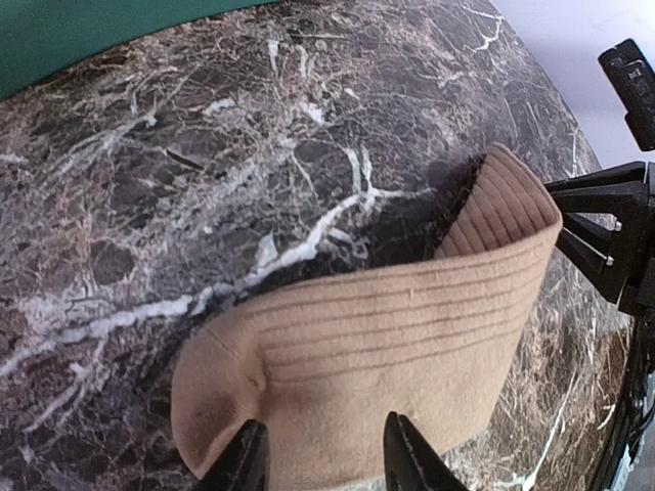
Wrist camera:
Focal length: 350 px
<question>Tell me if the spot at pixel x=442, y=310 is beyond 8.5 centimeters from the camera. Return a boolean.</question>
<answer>true</answer>
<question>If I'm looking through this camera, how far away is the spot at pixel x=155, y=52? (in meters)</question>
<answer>The camera is 0.135 meters from the spot at pixel x=155, y=52.</answer>
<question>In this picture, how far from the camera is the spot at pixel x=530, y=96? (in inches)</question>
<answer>The camera is 11.7 inches from the spot at pixel x=530, y=96.</answer>
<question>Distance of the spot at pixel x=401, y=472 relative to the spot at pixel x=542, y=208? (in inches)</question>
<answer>Approximately 4.8 inches.</answer>
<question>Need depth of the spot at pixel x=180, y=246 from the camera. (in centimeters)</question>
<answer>Depth: 12.1 centimeters.</answer>
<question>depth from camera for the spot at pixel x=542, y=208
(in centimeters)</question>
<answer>It's 13.2 centimeters away.</answer>
